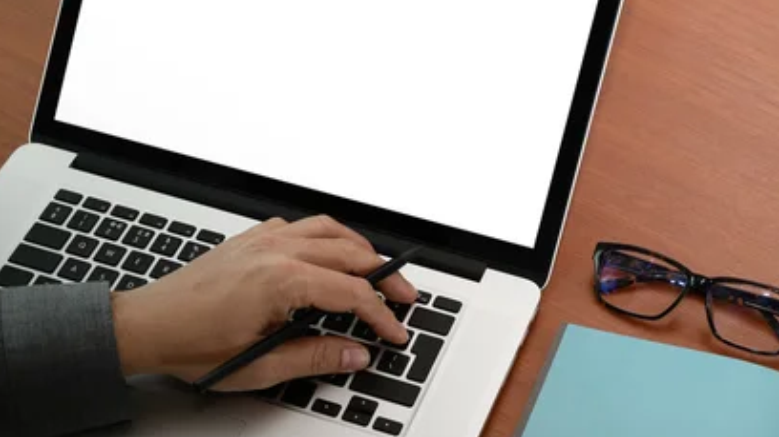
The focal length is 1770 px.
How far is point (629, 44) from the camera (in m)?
1.279
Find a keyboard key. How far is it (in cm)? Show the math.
Position in the image: (386, 388)
Endpoints: (354, 380), (419, 395)
Size in the image = sqrt((419 - 354)**2 + (395 - 380)**2) = 67 px
True size ~ 4.1 cm
Distance from the camera = focal length * true size / size in the image = 1770 * 4.1 / 67 = 108.3 cm
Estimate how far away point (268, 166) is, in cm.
116.5
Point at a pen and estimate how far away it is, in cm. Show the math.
Position in the image: (294, 327)
Endpoints: (195, 388), (419, 249)
Size in the image = sqrt((419 - 195)**2 + (388 - 249)**2) = 264 px
True size ~ 16.2 cm
Distance from the camera = focal length * true size / size in the image = 1770 * 16.2 / 264 = 108.6 cm
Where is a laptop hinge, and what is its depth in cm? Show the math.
Position in the image: (262, 210)
Endpoints: (75, 157), (484, 271)
Size in the image = sqrt((484 - 75)**2 + (271 - 157)**2) = 425 px
True size ~ 28.2 cm
Distance from the camera = focal length * true size / size in the image = 1770 * 28.2 / 425 = 117.4 cm
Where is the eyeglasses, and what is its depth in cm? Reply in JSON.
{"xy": [724, 298], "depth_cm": 115.1}
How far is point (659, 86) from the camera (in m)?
1.254
